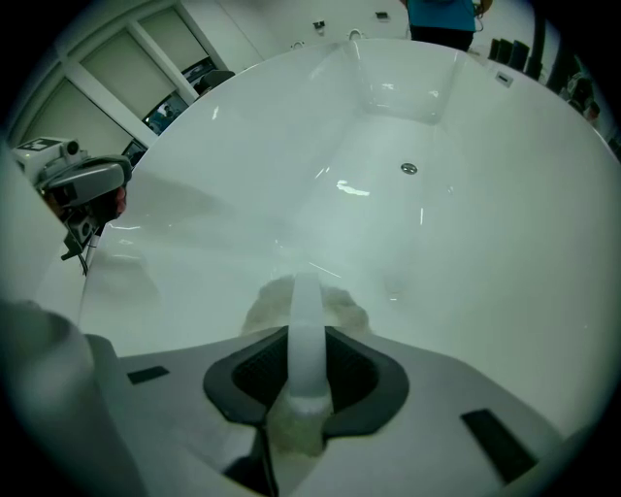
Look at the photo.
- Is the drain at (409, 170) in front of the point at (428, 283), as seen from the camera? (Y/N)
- N
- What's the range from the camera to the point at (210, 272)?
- The range from the camera to the point at (210, 272) is 39.7 centimetres.
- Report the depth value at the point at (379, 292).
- Relative to the camera, the point at (379, 292) sits at a depth of 37.5 centimetres.
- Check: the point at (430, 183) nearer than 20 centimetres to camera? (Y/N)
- N
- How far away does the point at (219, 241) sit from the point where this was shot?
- The distance from the camera to the point at (219, 241) is 41.6 centimetres.
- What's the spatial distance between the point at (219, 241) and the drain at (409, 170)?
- The estimated distance from the drain at (409, 170) to the point at (219, 241) is 73.2 centimetres.
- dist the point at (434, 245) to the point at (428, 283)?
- The direct distance between the point at (434, 245) and the point at (428, 283) works out to 11.9 centimetres.
